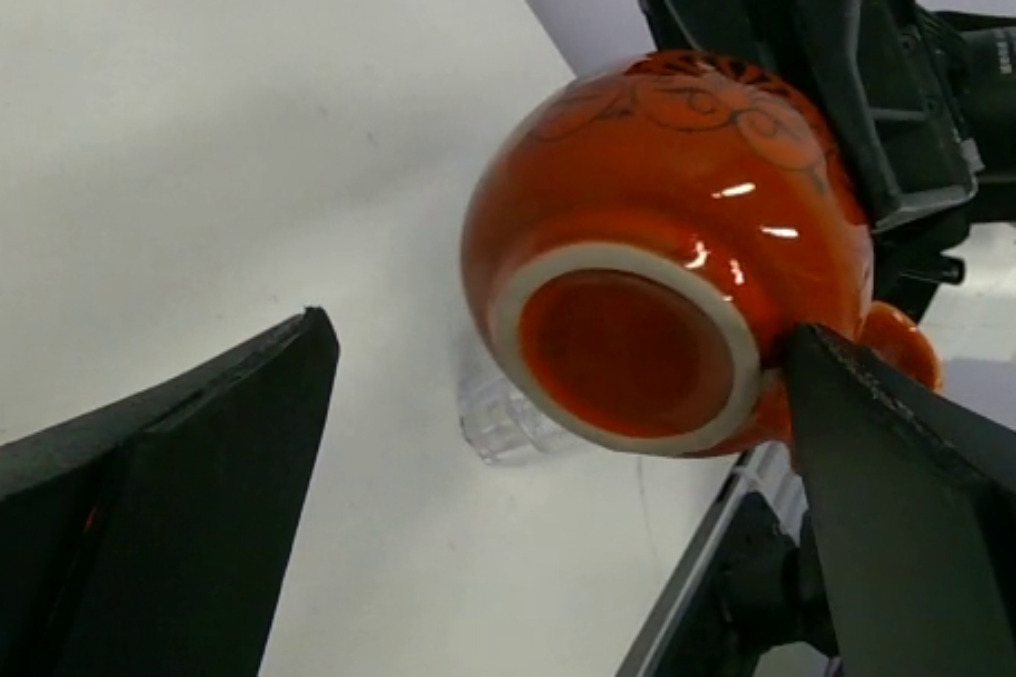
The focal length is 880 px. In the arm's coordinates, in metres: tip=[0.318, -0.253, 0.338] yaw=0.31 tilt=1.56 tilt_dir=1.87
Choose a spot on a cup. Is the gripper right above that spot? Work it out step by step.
Cup: at (667, 217)
Spot straight below the gripper: (2, 655)
Offset right in the image ≈ 0.005 m
Offset up in the image ≈ 0.016 m
Image right, in the arm's axes = (cos(yaw), sin(yaw)) = (cos(0.31), sin(0.31)) = (0.952, 0.305)
Image up, in the arm's axes = (-sin(yaw), cos(yaw)) = (-0.305, 0.952)
Move = offset right × image right + offset up × image up = 0.005 × (0.952, 0.305) + 0.016 × (-0.305, 0.952) = (0.000, 0.017) m
New position = tip + move = (0.318, -0.253) + (0.000, 0.017) = (0.318, -0.236) m
Distance to move = √(0.000² + 0.017²) = 0.017 m
Lined up (within 0.02 m)? 0.017 < 0.02, so yes
